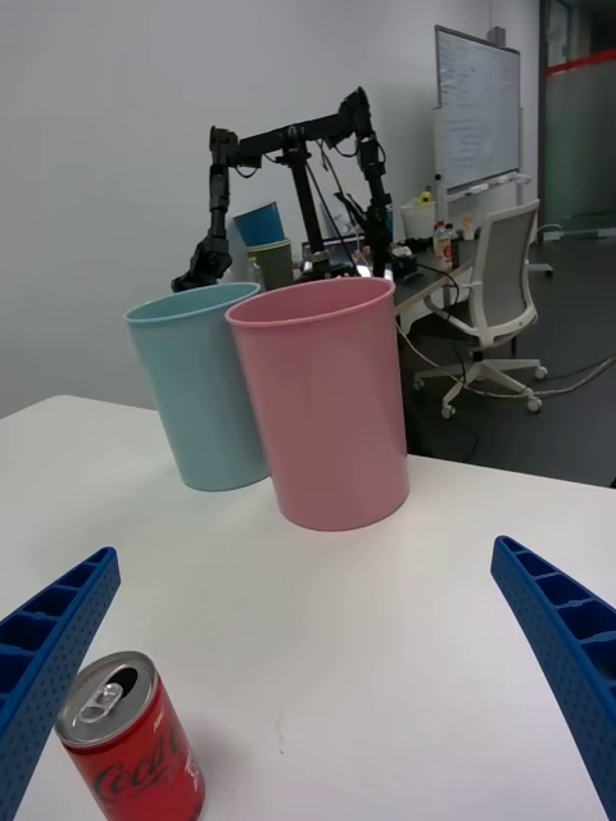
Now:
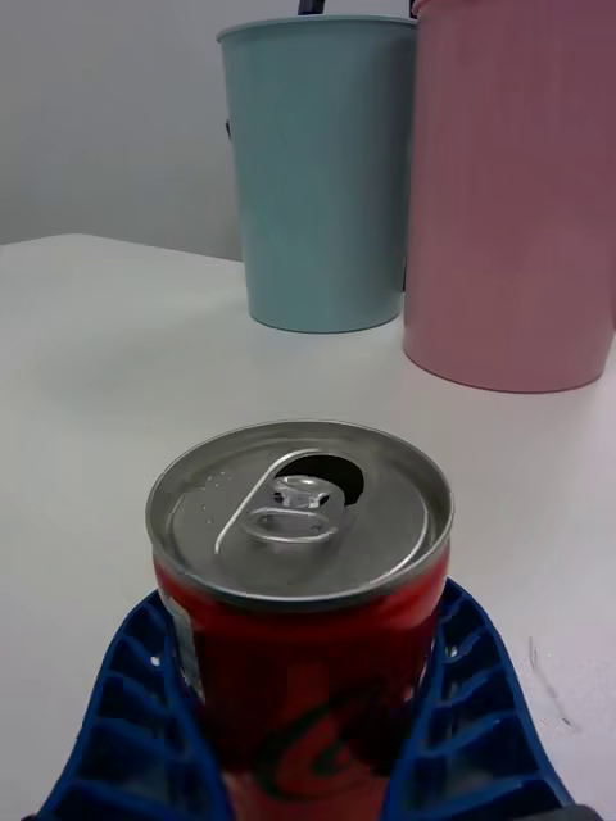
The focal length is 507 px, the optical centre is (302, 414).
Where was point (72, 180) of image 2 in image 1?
[54, 329]
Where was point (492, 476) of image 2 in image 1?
[297, 603]
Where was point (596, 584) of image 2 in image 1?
[326, 670]
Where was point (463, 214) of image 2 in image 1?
[272, 433]
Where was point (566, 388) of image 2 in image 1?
[369, 521]
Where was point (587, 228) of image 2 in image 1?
[341, 437]
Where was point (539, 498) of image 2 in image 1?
[318, 616]
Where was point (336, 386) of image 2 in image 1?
[223, 540]
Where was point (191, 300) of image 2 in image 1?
[140, 466]
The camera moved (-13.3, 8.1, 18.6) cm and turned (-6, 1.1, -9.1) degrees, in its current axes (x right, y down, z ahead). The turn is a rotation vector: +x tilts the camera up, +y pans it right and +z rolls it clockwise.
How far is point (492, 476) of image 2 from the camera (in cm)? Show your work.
Match in image 1: (297, 603)
Lens distortion: small
Corrected for the turn = (297, 603) rotated by (6, -1.1, 9.1) degrees = (263, 541)
Disparity in x = 263 − 492 = -229 px
Pixels from centre = 263 − 302 = -39 px
Depth = (focal length × move right − pixels from centre × move ahead) / disparity = (507 × (-13.3) − (-39) × 18.6) / (-229) = (-6743.1 − (-725.4)) / (-229) = -6017.7 / (-229) = 26.3 cm
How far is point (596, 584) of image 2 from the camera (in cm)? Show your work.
Match in image 1: (326, 670)
Lens distortion: small
Corrected for the turn = (326, 670) rotated by (6, -1.1, 9.1) degrees = (281, 606)
Disparity in x = 281 − 596 = -315 px
Pixels from centre = 281 − 302 = -21 px
Depth = (focal length × move right − pixels from centre × move ahead) / disparity = (507 × (-13.3) − (-21) × 18.6) / (-315) = (-6743.1 − (-390.6)) / (-315) = -6352.5 / (-315) = 20.2 cm
